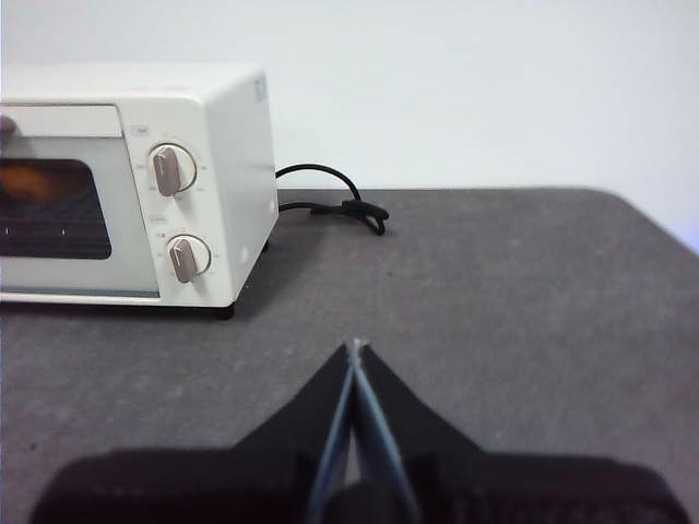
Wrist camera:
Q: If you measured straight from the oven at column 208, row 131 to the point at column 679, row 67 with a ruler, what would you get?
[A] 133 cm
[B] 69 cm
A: B
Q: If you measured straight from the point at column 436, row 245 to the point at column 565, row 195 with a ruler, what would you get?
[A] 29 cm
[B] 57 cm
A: A
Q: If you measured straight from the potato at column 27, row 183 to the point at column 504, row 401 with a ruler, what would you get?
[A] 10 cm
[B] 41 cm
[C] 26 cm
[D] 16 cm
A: B
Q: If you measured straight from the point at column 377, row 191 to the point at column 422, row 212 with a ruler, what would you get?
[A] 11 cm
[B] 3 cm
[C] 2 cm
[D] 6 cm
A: A
